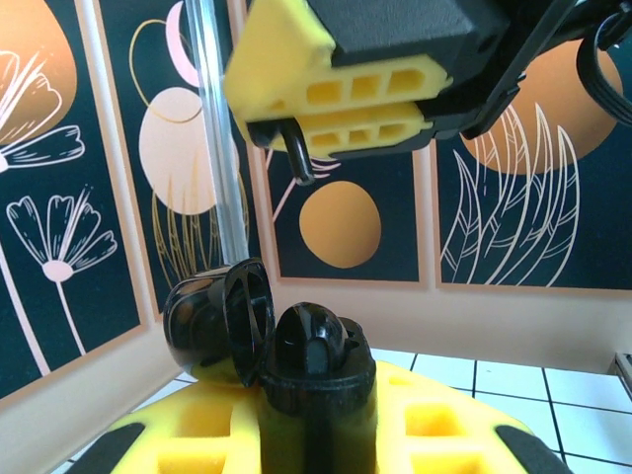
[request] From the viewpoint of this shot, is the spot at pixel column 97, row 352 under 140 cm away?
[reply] Yes.
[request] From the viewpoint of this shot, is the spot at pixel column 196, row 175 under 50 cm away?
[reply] No.
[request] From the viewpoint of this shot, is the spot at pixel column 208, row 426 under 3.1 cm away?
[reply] No.
